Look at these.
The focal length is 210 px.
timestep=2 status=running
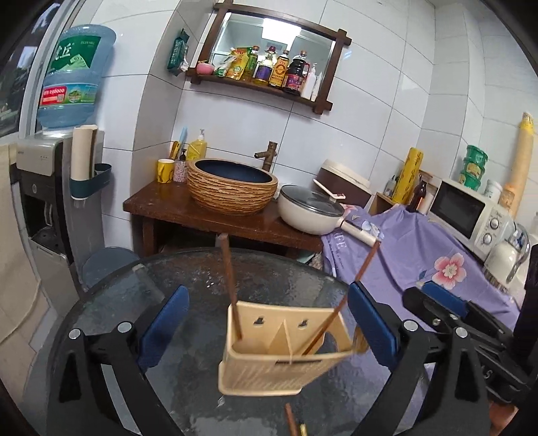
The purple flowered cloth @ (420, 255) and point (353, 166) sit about 0.651 meters from each other.
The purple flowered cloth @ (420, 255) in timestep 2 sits 0.742 meters from the camera.
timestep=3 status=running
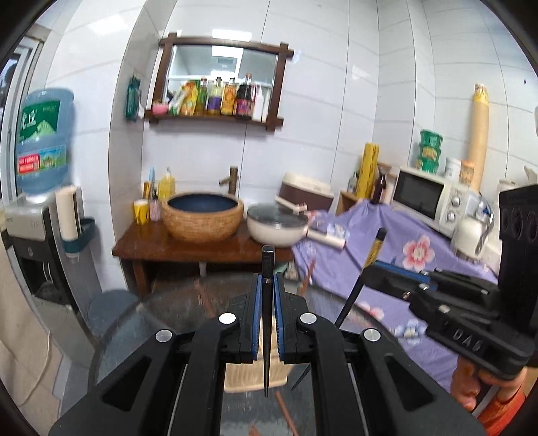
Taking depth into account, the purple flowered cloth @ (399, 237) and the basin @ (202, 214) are 0.893 meters apart.
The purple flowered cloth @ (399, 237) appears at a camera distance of 0.851 meters.
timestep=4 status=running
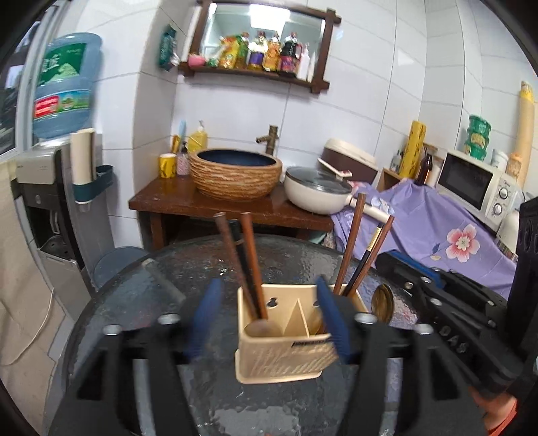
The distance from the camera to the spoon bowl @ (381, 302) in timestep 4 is 0.169 meters.
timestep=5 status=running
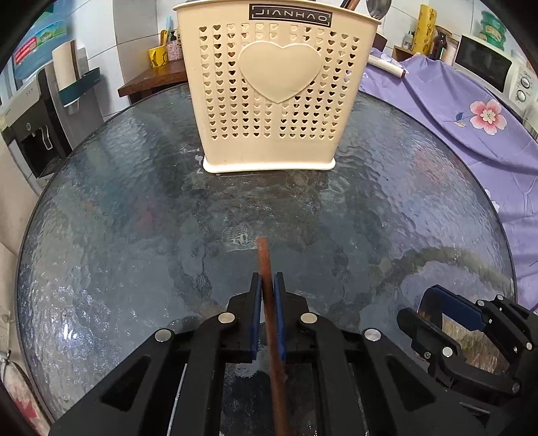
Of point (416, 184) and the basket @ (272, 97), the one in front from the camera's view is the basket @ (272, 97).
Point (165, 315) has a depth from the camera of 0.114 meters.
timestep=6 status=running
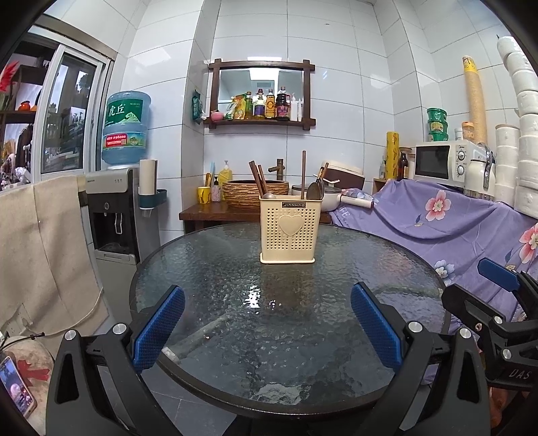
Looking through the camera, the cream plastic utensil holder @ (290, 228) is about 0.467 meters away.
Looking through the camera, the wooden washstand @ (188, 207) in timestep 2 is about 0.741 meters away.
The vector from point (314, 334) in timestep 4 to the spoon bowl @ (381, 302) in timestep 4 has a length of 0.135 meters.
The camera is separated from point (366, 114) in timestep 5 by 0.309 meters.
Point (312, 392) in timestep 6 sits 0.167 meters from the camera.
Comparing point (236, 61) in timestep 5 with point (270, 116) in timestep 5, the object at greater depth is point (270, 116) in timestep 5.
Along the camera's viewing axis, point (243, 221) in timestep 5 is 0.160 meters out.
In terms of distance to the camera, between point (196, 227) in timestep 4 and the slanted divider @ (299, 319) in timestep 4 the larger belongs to point (196, 227) in timestep 4.
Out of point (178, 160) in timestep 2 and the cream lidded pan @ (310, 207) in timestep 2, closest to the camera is the cream lidded pan @ (310, 207) in timestep 2.
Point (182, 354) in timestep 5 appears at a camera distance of 0.063 meters.
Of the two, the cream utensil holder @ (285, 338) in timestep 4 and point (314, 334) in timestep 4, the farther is point (314, 334) in timestep 4.
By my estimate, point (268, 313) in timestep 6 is 0.313 meters from the camera.
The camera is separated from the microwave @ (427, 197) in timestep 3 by 0.792 meters.
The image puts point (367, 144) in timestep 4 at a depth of 1.073 meters.
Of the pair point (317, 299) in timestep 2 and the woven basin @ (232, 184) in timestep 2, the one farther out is the woven basin @ (232, 184) in timestep 2.
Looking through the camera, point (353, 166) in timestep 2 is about 1.129 meters away.
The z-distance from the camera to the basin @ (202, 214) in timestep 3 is 0.764 meters.
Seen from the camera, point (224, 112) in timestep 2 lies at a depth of 0.939 meters.
